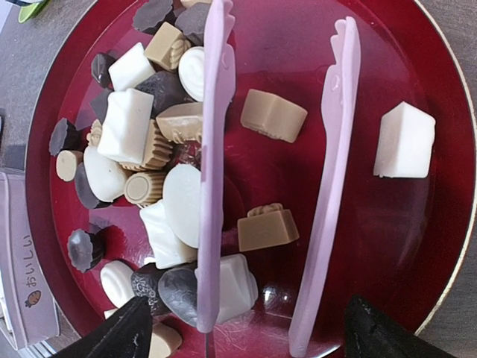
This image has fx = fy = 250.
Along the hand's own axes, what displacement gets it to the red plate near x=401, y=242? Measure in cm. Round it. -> right 7, up 2, forward 1
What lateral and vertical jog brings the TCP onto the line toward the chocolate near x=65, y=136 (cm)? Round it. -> left 13, up 5
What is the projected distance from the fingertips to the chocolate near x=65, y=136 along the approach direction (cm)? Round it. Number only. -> 9
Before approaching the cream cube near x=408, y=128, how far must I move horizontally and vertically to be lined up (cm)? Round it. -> right 6, up 7
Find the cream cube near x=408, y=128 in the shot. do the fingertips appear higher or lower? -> lower
